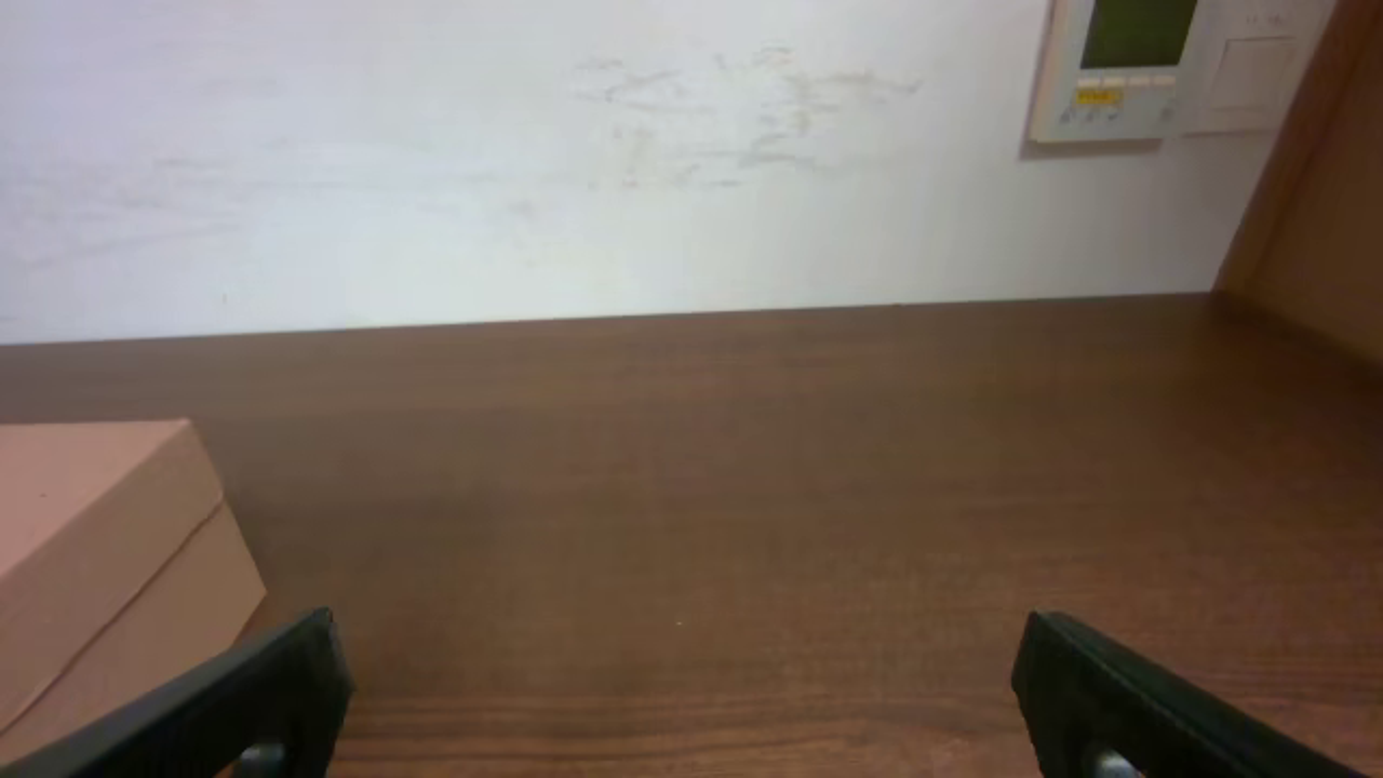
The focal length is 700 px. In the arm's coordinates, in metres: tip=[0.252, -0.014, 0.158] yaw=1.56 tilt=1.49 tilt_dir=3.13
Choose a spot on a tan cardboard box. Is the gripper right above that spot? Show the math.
Tan cardboard box: at (132, 591)
Spot straight below the gripper: below the picture
Offset right in the picture ≈ -0.206 m
Offset up in the picture ≈ 0.118 m
Picture right, in the arm's axes = (cos(yaw), sin(yaw)) = (cos(1.56), sin(1.56)) = (0.011, 1.000)
Picture up, in the arm's axes = (-sin(yaw), cos(yaw)) = (-1.000, 0.011)
Move = offset right × picture right + offset up × picture up = -0.206 × (0.011, 1.000) + 0.118 × (-1.000, 0.011) = (-0.120, -0.205) m
New position = tip + move = (0.252, -0.014) + (-0.120, -0.205) = (0.132, -0.219) m
Distance to move = √((-0.120)² + (-0.205)²) = 0.238 m
Lined up (within 0.02 m)? 0.238 ≥ 0.02, so no
